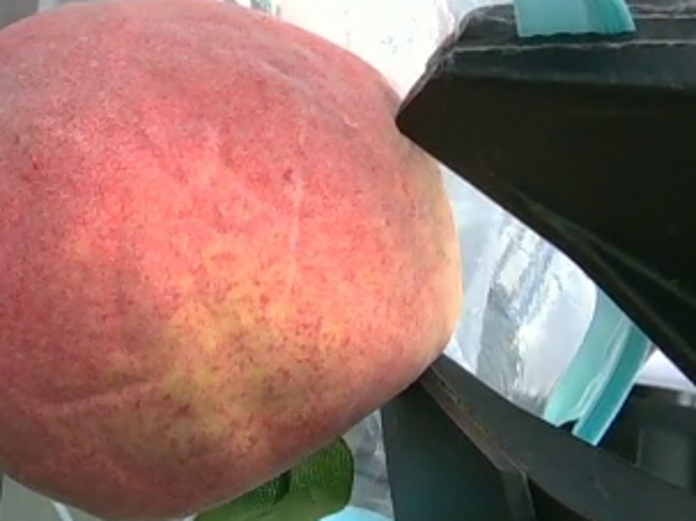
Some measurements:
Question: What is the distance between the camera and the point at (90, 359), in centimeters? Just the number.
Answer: 9.1

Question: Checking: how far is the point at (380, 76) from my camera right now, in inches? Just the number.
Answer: 4.7

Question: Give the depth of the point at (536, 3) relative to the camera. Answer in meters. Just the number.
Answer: 0.101

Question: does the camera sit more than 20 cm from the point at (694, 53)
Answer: no

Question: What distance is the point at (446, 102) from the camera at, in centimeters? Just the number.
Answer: 10.7

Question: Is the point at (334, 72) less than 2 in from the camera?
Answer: no

